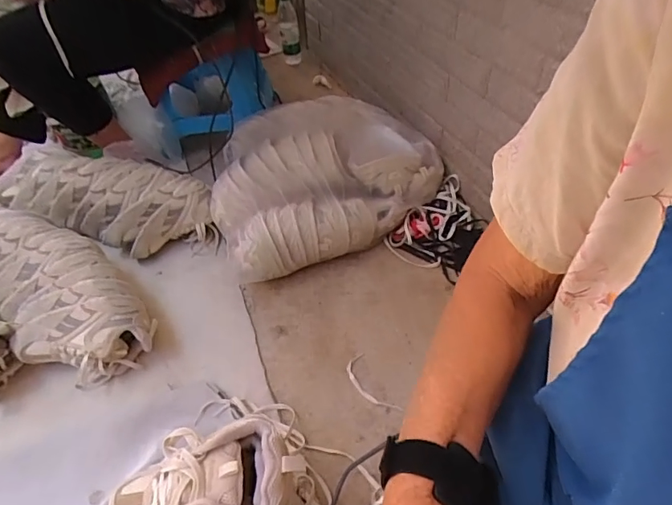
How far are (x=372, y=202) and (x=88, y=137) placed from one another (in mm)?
735

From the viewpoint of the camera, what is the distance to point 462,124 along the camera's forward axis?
1.010 metres

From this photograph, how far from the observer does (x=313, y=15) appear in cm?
170.4

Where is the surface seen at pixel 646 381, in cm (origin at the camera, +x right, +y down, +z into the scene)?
(14.2, 5.9, 20.3)

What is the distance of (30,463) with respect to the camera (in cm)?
75.9

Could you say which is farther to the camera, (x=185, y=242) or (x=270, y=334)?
(x=185, y=242)

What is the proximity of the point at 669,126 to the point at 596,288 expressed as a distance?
103mm

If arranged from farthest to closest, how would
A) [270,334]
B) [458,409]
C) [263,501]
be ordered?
[270,334]
[263,501]
[458,409]

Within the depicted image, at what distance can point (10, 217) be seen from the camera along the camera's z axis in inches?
38.62

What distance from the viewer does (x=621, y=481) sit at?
21.9cm

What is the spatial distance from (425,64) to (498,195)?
886mm

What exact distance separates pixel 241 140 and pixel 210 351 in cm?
56.0

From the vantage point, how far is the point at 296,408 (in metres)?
0.795

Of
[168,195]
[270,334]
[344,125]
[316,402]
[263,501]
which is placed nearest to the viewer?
[263,501]

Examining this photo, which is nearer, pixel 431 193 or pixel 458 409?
pixel 458 409

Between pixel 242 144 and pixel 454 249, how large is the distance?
0.598 m

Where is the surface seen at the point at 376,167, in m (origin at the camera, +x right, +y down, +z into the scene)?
(0.096, -0.195, 1.064)

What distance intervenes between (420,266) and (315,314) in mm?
246

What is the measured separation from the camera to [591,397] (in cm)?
23.2

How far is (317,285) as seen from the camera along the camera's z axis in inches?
39.04

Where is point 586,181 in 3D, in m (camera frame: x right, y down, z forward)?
(0.128, -0.036, 0.229)

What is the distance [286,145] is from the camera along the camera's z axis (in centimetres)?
106.0

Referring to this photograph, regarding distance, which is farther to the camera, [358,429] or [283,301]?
[283,301]
